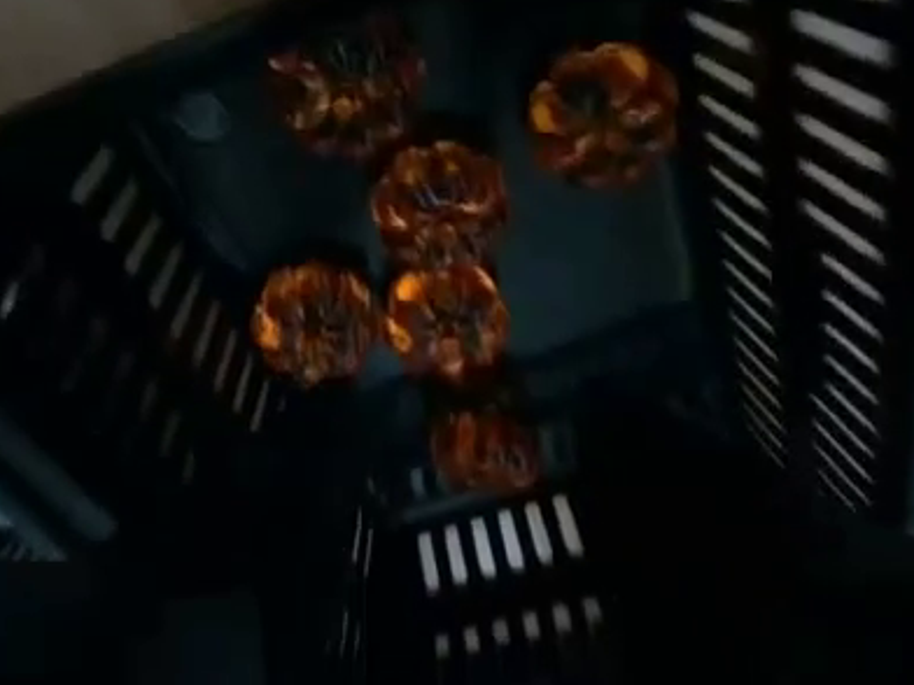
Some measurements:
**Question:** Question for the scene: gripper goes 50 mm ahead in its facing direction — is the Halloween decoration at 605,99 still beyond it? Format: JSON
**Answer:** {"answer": false}

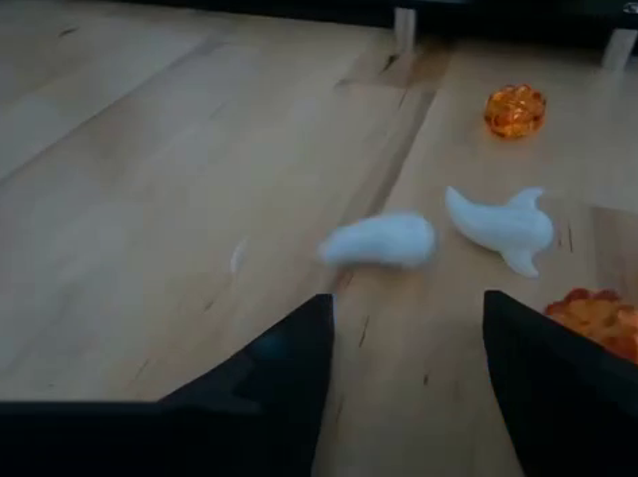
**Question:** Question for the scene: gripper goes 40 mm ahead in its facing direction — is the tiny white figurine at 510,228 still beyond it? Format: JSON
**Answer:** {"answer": false}

